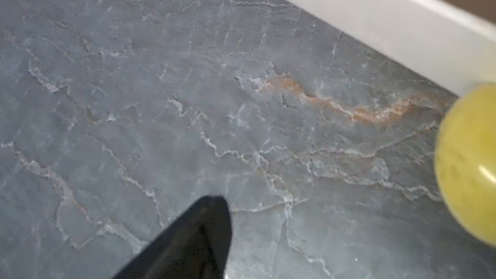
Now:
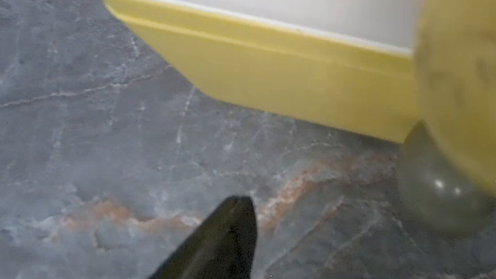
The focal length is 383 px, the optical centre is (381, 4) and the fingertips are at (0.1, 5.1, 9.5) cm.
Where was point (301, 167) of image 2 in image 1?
[410, 93]
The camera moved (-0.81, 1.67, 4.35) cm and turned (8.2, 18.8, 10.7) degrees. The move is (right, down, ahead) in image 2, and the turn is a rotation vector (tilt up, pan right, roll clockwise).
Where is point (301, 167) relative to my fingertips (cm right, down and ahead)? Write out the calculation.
In image 1: (410, 93)
Lens distortion: small
Corrected for the turn = (410, 93) rotated by (-8.2, -18.8, -10.7) degrees = (304, 161)
Disparity in y = 161 − 167 = -6 px, too small to triangulate
Depth by eye ≈ 13.8 cm
Right of the camera ≈ -2.9 cm
Down from the camera ≈ 5.5 cm
Offset = (right, down, depth) − fingertips = (-2.9, 5.5, 13.8) − (0.1, 5.1, 9.5) = (-3.0, 0.4, 4.3) cm
If I closed now, would that point be between the fingertips? no
